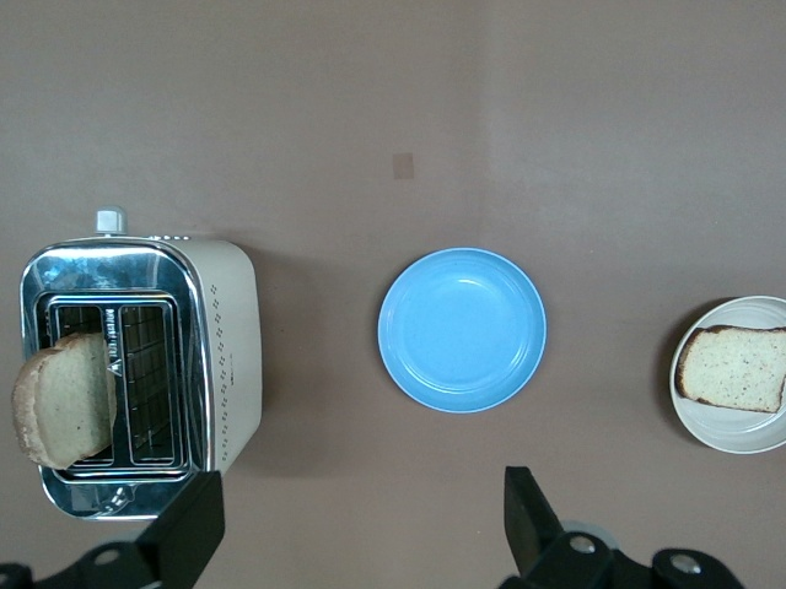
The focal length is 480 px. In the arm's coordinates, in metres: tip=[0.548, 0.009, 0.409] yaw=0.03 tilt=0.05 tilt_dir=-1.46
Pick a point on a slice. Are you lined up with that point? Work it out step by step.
Slice: pixel (64, 401)
Where the gripper would land: (387, 307)
Gap right in the picture ≈ -0.255 m
Gap up in the picture ≈ -0.041 m
Picture right, in the arm's axes = (cos(yaw), sin(yaw)) = (cos(0.03), sin(0.03)) = (1.000, 0.030)
Picture up, in the arm's axes = (-sin(yaw), cos(yaw)) = (-0.030, 1.000)
Move = gap right · picture right + gap up · picture up = -0.255 · (1.000, 0.030) + (-0.041) · (-0.030, 1.000) = (-0.254, -0.049) m
New position = tip + move = (0.548, 0.009) + (-0.254, -0.049) = (0.294, -0.040) m
Distance to move = √((-0.254)² + (-0.049)²) = 0.259 m
Lined up (within 0.02 m)? 0.259 ≥ 0.02, so no
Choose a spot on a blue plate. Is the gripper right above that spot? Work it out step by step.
Blue plate: pixel (462, 318)
Where the gripper would land: (387, 307)
Gap right in the picture ≈ 0.090 m
Gap up in the picture ≈ -0.018 m
Picture right, in the arm's axes = (cos(yaw), sin(yaw)) = (cos(0.03), sin(0.03)) = (1.000, 0.030)
Picture up, in the arm's axes = (-sin(yaw), cos(yaw)) = (-0.030, 1.000)
Move = gap right · picture right + gap up · picture up = 0.090 · (1.000, 0.030) + (-0.018) · (-0.030, 1.000) = (0.091, -0.015) m
New position = tip + move = (0.548, 0.009) + (0.091, -0.015) = (0.639, -0.006) m
Distance to move = √(0.091² + (-0.015)²) = 0.092 m
Lined up (within 0.02 m)? 0.092 ≥ 0.02, so no
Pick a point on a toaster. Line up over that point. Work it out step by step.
Toaster: pixel (173, 306)
Where the gripper would land: (387, 307)
Gap right in the picture ≈ -0.173 m
Gap up in the picture ≈ 0.030 m
Picture right, in the arm's axes = (cos(yaw), sin(yaw)) = (cos(0.03), sin(0.03)) = (1.000, 0.030)
Picture up, in the arm's axes = (-sin(yaw), cos(yaw)) = (-0.030, 1.000)
Move = gap right · picture right + gap up · picture up = -0.173 · (1.000, 0.030) + 0.030 · (-0.030, 1.000) = (-0.174, 0.025) m
New position = tip + move = (0.548, 0.009) + (-0.174, 0.025) = (0.374, 0.034) m
Distance to move = √((-0.174)² + 0.025²) = 0.176 m
Already lined up (within 0.02 m)? 0.176 ≥ 0.02, so no
